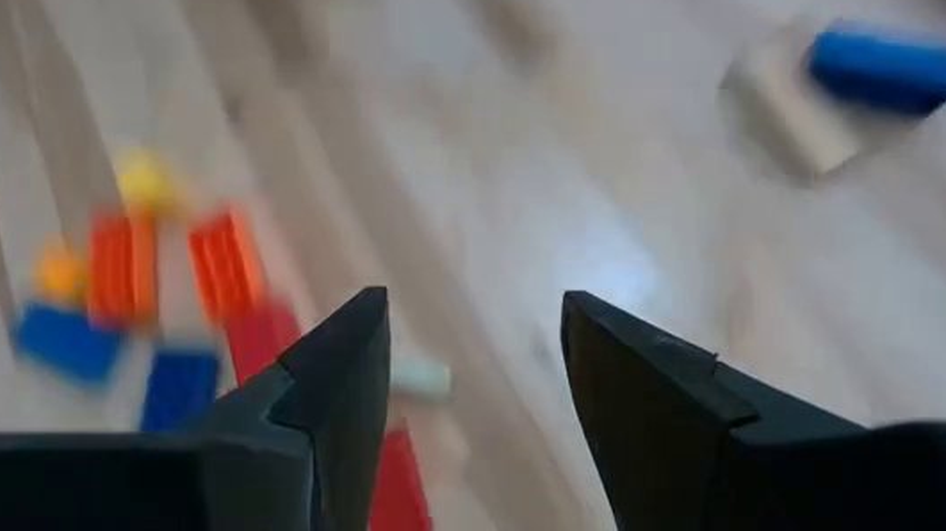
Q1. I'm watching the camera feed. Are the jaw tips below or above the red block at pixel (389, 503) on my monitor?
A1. The jaw tips appear above the red block at pixel (389, 503) in the camera image.

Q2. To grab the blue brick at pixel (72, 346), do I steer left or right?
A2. The answer is left.

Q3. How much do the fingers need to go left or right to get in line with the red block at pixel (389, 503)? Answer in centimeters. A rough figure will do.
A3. It comes to 3 centimeters to the left.

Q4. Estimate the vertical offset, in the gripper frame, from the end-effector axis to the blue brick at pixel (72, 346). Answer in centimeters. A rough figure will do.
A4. Move 13 centimeters down.

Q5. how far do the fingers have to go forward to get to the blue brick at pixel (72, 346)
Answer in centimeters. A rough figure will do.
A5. 19 centimeters along the approach axis.

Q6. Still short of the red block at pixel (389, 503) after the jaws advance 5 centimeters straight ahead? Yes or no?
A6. Yes.

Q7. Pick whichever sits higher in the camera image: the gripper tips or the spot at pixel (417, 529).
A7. The gripper tips are higher in the camera image.

